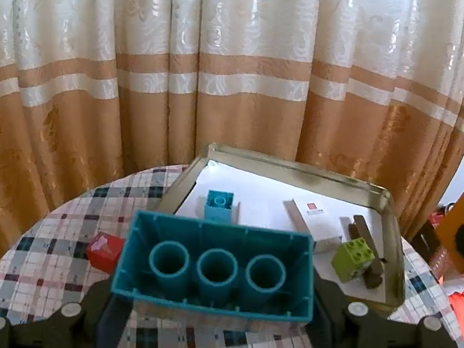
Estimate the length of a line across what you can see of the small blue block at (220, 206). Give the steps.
Physical span ≈ 3.2 cm
Endpoints: (205, 205), (232, 208)
Apparent span = √((232 − 205)² + (208 − 205)²) = 27 px
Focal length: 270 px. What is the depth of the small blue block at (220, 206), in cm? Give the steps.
Depth = focal length × physical span ÷ apparent span = 270 × 3.2 ÷ 27 = 32.0 cm
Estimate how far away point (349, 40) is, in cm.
39.3
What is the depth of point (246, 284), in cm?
8.3
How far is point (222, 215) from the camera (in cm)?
31.1
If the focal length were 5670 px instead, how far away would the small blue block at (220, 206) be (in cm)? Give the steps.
Depth = focal length × physical span ÷ apparent span = 5670 × 3.2 ÷ 27 = 672.0 cm
